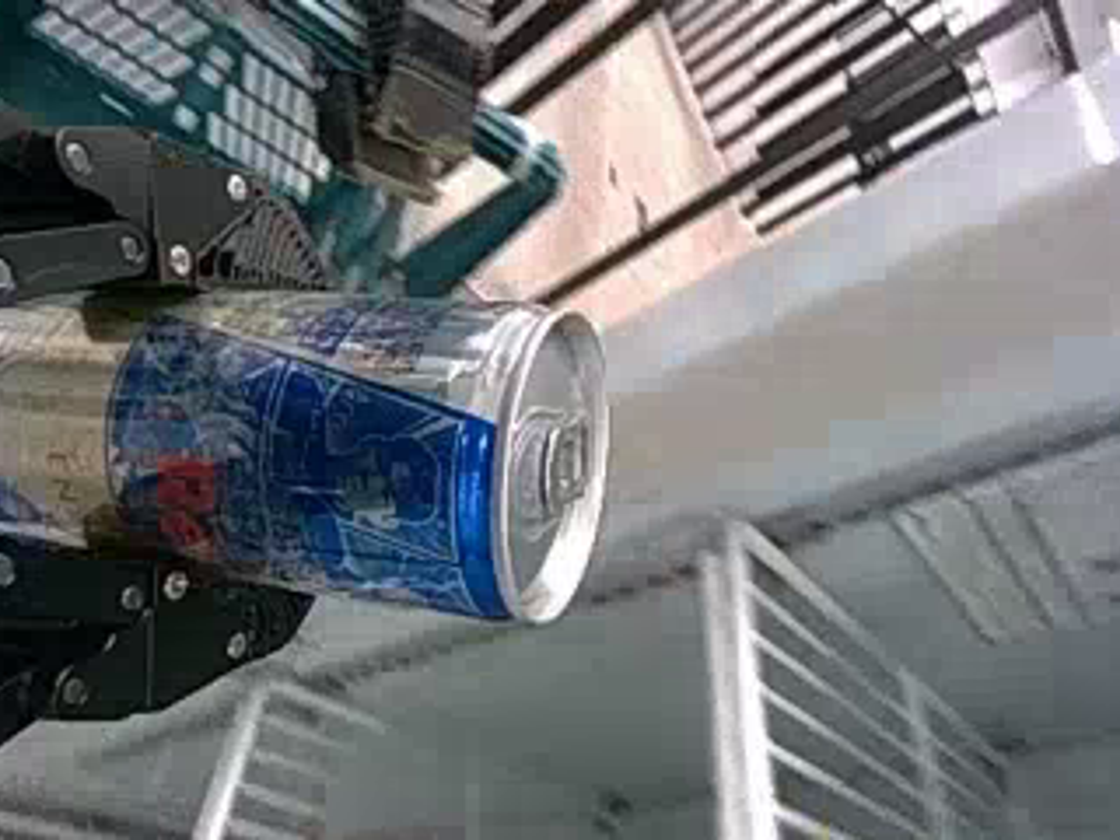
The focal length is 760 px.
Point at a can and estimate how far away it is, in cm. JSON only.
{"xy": [334, 442], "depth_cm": 11.6}
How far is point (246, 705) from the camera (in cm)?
39.4
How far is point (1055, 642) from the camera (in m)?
0.343
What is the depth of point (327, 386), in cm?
11.8
